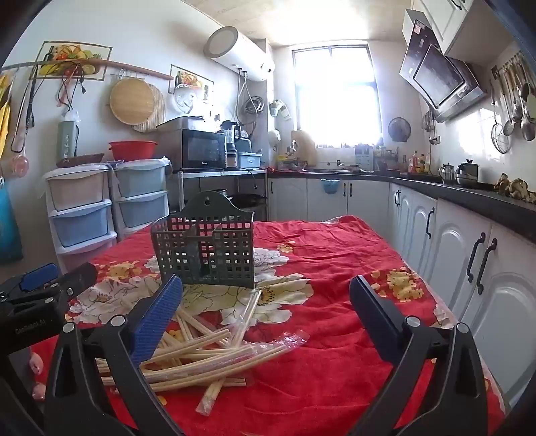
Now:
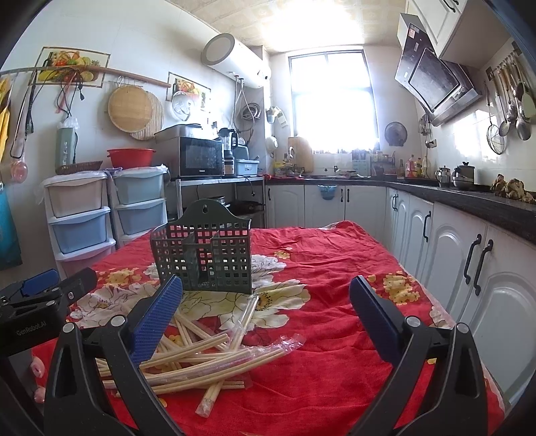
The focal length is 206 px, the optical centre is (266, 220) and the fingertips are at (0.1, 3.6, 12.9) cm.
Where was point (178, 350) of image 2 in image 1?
[179, 346]
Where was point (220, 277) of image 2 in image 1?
[222, 270]
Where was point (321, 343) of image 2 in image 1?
[325, 339]
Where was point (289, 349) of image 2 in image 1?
[292, 345]
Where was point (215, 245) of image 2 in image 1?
[217, 238]
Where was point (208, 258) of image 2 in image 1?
[210, 251]
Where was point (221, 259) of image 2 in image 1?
[223, 252]
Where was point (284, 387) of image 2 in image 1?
[287, 385]
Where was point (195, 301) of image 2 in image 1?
[196, 294]
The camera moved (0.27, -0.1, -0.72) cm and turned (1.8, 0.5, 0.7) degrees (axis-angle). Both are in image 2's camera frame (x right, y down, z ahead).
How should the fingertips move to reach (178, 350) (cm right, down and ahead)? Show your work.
Same point in image 1: (179, 346)
Lens distortion: too large to triangulate
Depth ~ 18.4 cm
Right of the camera ~ -9.9 cm
Down from the camera ~ 14.6 cm
From the fingertips = (right, down, depth) - fingertips = (-9.9, 14.6, 18.4) - (0.1, 3.6, 12.9) = (-10.0, 11.0, 5.5) cm
Between the fingers? no
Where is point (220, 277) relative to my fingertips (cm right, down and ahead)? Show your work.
Same point in image 1: (222, 270)
Lens distortion: small
With the camera's turn undone = (222, 270) rotated by (-1.8, -0.5, -0.7) degrees = (220, 278)
Parallax in y = 278 - 277 = 1 px, too small to triangulate
Depth ~ 33.2 cm
Right of the camera ~ -7.6 cm
Down from the camera ~ 9.5 cm
From the fingertips = (right, down, depth) - fingertips = (-7.6, 9.5, 33.2) - (0.1, 3.6, 12.9) = (-7.7, 5.9, 20.3) cm
Between the fingers? no
